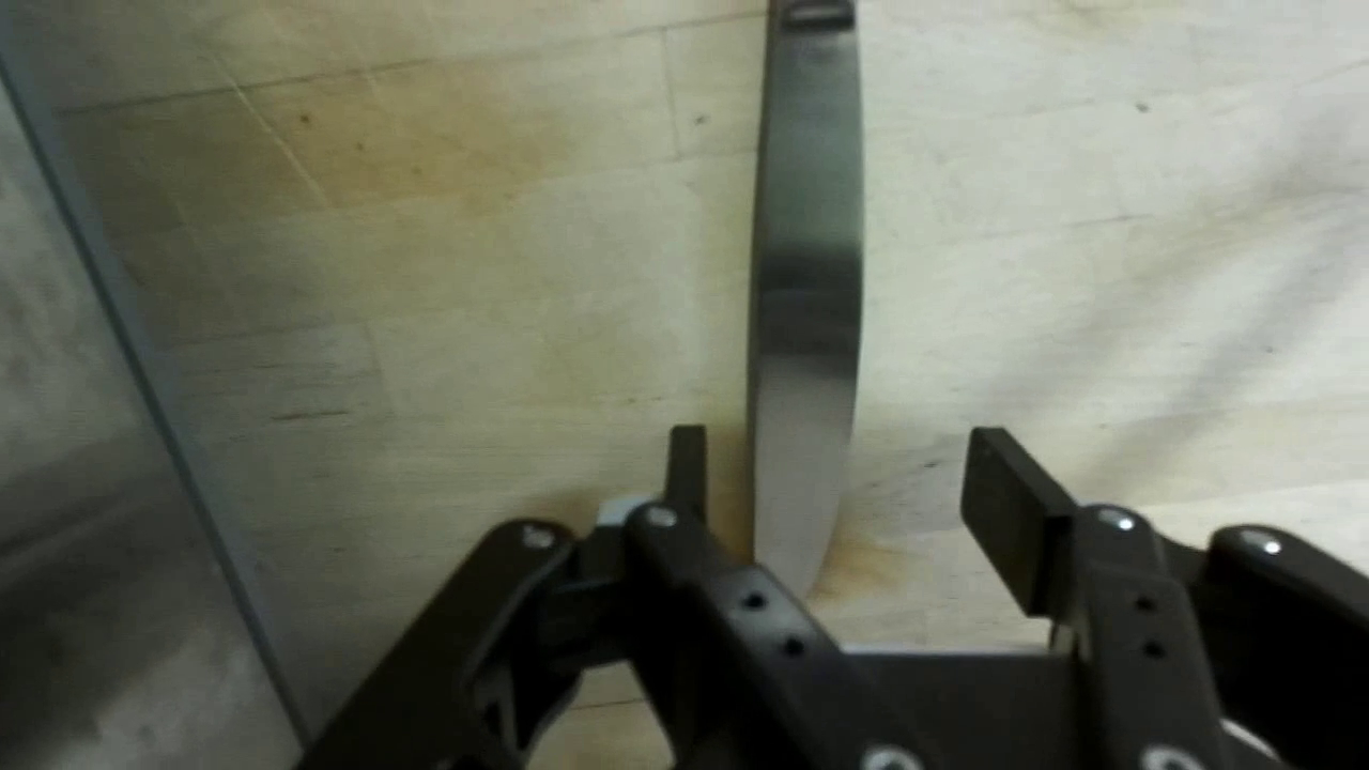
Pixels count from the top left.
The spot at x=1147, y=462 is 0.0 cm above the table.
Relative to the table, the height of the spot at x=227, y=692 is 6.5 cm.
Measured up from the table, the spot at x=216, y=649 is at 6.4 cm.
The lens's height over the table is 15.7 cm.
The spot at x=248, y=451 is 0.0 cm above the table.
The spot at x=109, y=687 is 8.2 cm above the table.
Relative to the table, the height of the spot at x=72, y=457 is 7.2 cm.
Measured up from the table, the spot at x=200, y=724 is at 7.2 cm.
